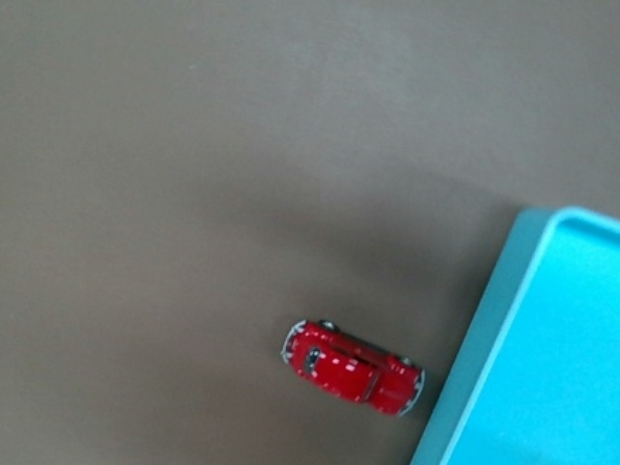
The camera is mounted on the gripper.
- Measured horizontally, which side edge of the photo is a longer distance from the blue box near 586,440: right or left?
- left
- Which thirds line would the blue box near 586,440 have to cross the centre of the frame to reach: left or right?
- left
